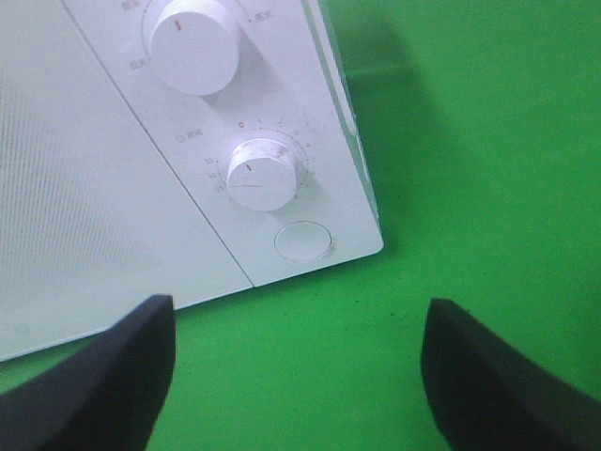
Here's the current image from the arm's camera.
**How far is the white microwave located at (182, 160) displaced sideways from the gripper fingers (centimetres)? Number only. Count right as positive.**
-6.0

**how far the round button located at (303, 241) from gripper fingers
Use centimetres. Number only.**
16.9

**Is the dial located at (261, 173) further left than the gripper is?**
Yes.

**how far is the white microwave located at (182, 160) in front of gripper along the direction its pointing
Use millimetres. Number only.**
142

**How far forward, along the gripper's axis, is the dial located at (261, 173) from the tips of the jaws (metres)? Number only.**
0.126

